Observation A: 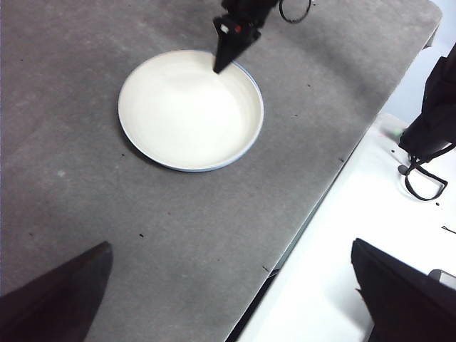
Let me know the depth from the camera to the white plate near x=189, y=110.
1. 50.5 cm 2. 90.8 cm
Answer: 1
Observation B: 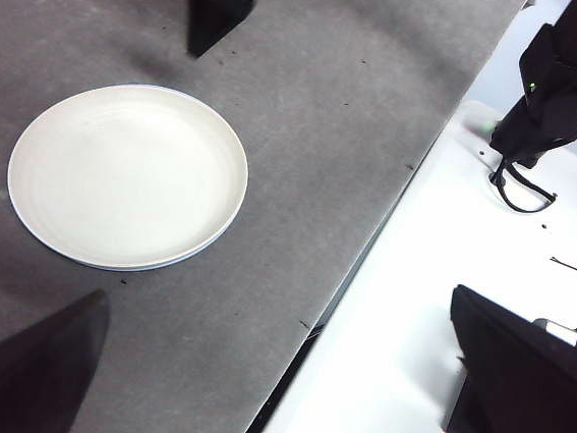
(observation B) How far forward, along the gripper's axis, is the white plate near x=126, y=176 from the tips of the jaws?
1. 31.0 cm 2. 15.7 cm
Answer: 1
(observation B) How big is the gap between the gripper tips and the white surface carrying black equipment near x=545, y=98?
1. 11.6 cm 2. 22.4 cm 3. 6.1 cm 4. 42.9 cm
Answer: 4
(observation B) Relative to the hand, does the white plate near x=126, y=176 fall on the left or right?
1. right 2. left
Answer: 2
